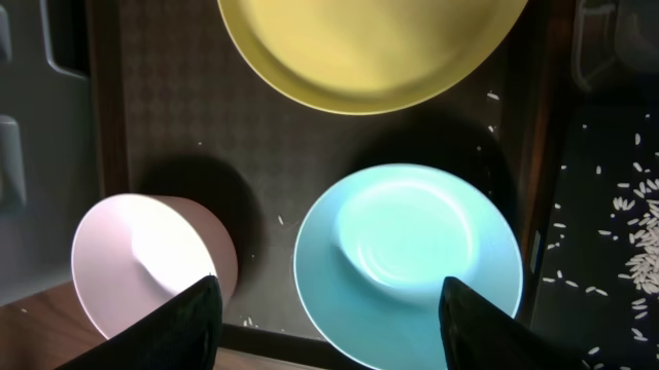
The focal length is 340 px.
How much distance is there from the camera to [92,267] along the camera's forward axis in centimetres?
24.3

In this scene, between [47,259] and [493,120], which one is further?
[47,259]

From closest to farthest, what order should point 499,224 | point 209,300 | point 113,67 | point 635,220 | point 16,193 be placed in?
point 209,300 → point 499,224 → point 635,220 → point 16,193 → point 113,67

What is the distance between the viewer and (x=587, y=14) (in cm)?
17.8

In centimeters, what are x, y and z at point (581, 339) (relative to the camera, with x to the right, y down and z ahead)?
(15.7, 9.6, 20.4)

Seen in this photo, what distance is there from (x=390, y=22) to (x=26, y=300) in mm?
414

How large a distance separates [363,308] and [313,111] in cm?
13.5

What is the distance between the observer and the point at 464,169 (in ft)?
0.675

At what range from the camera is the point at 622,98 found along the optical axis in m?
0.180

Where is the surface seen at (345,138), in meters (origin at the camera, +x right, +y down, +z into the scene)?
(0.013, -0.030, 0.221)

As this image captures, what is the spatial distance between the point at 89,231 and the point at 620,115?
0.339m

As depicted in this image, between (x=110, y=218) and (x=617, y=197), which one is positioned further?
(x=110, y=218)

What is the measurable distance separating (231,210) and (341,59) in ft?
0.437

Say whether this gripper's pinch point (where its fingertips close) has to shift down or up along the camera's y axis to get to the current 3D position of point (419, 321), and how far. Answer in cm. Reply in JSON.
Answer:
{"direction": "down", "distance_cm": 5.4}

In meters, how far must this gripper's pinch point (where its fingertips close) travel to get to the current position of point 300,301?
0.162

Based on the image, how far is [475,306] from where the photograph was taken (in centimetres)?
7.5

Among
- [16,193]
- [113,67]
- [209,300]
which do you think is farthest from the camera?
[113,67]

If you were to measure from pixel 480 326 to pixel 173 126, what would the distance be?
245 mm

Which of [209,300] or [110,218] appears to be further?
[110,218]

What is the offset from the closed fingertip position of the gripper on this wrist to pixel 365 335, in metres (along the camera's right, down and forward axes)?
(0.024, 0.058, 0.109)

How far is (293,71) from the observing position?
0.220 meters

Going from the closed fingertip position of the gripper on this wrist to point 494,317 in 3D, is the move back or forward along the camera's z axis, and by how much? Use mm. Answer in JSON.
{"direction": "back", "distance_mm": 25}

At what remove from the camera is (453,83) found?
0.608 ft

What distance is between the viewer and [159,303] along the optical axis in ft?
0.881

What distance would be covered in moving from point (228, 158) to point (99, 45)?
13.0 centimetres

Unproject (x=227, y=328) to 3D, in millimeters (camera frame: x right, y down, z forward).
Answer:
(-80, 116, 266)

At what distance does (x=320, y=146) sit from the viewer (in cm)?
22.6
